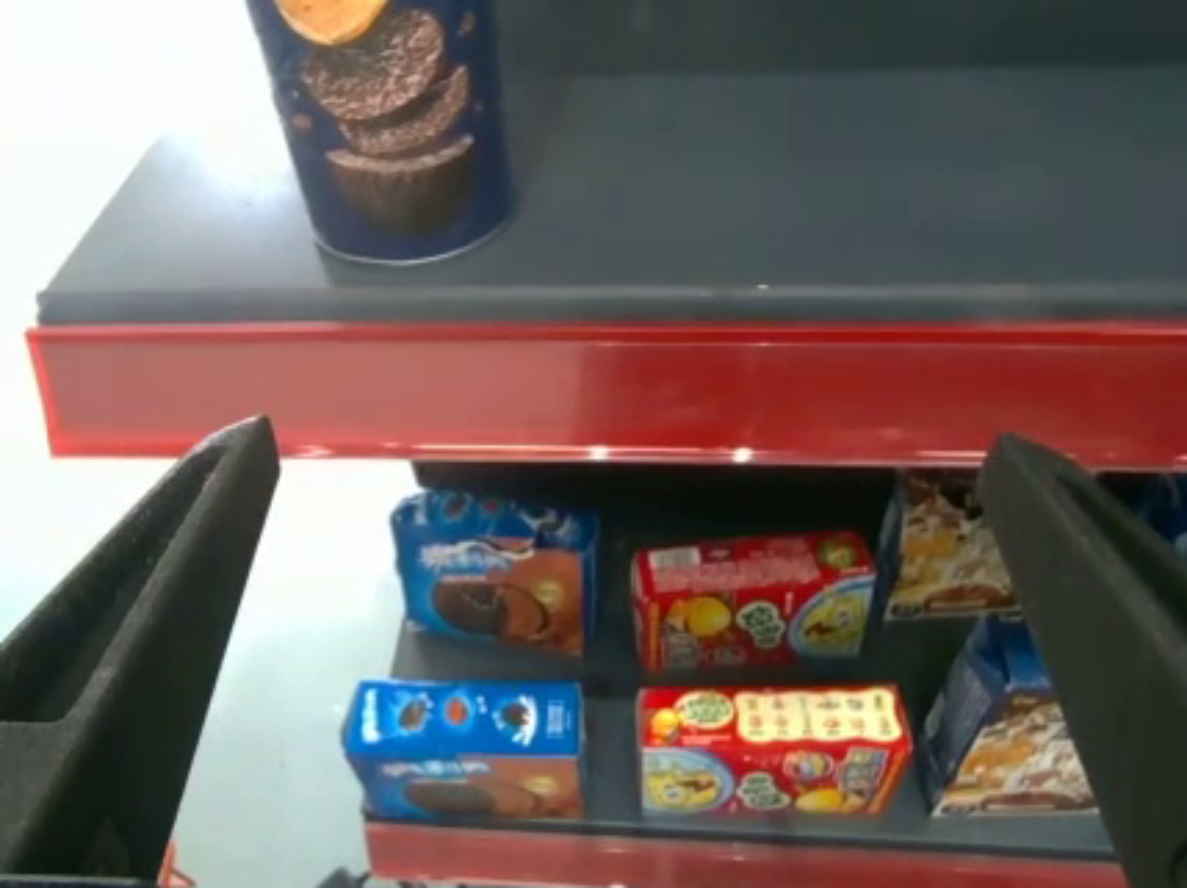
- How long is the red carton at 751,748?
A) 14.8 centimetres B) 7.2 centimetres
- A
- Report the depth value at the red carton at 751,748.
A) 49.9 centimetres B) 27.1 centimetres
- A
